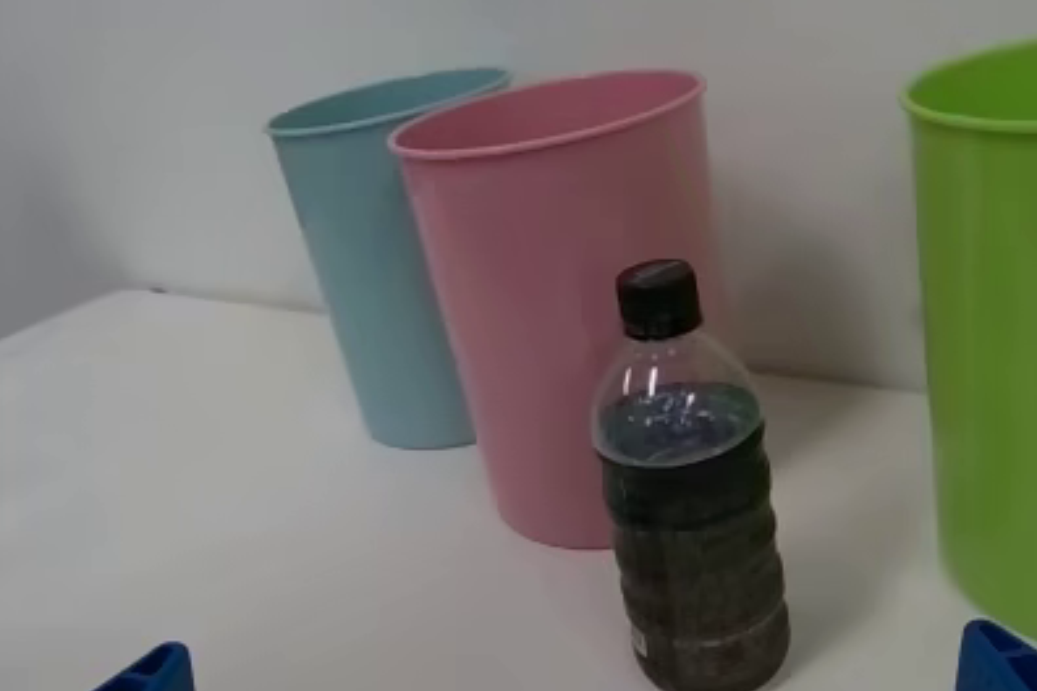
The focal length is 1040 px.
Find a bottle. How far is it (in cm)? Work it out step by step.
Location: (700, 511)
Endpoints: (602, 493), (768, 470)
Span in pixels = √((768 - 602)² + (493 - 470)²) = 168 px
Actual span ≈ 6.6 cm
Depth = focal length × actual span / span in pixels = 1040 × 6.6 / 168 = 40.9 cm
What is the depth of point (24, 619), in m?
0.59
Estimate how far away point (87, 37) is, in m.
0.98
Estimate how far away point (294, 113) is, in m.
0.69
